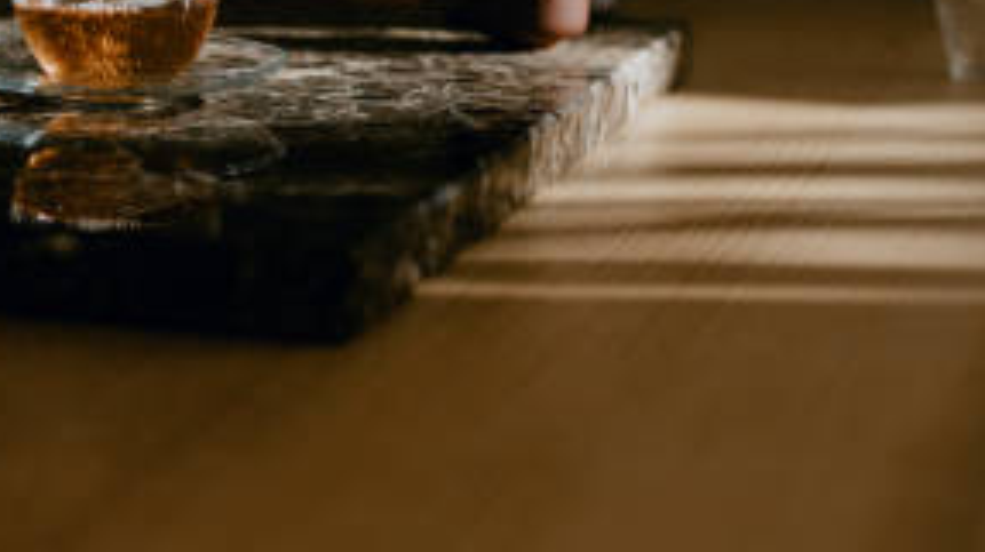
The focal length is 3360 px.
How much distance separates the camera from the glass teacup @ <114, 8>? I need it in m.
approximately 1.36 m
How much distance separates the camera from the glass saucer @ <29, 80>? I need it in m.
approximately 1.39 m
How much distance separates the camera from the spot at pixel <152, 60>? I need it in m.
approximately 1.37 m
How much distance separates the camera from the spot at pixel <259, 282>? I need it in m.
approximately 1.13 m
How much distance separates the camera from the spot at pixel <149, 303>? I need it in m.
approximately 1.14 m
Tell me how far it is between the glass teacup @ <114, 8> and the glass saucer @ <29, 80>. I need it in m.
approximately 0.06 m
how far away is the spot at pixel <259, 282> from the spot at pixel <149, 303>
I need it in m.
approximately 0.04 m
